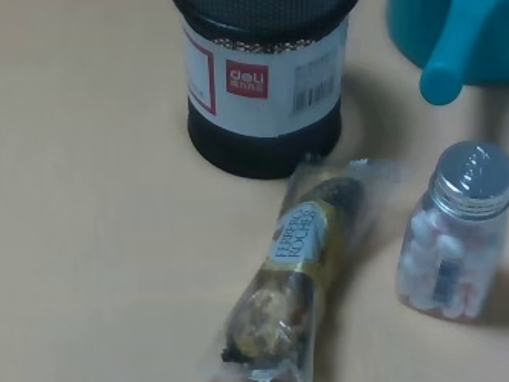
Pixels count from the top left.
<question>Before I do anything, I need to know how wide the pill bottle is. Measure in inches.</question>
<answer>Around 1.5in.</answer>
<question>How far does the pill bottle lie from the point of view of this shot? Measure in inches.</question>
<answer>Around 15.2in.</answer>
<question>Let me know the depth of the candy packet. Measure in inches.</question>
<answer>Around 15.6in.</answer>
